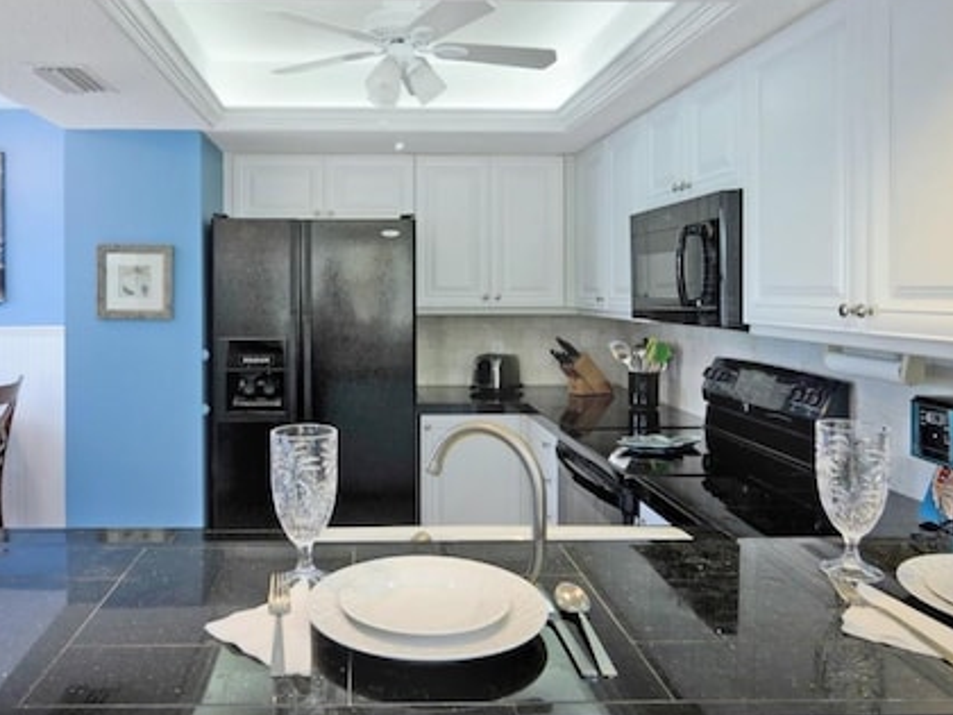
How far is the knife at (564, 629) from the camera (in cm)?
80.0
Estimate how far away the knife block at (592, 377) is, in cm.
377.3
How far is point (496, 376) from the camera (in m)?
3.945
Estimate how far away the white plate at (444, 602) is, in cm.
79.3
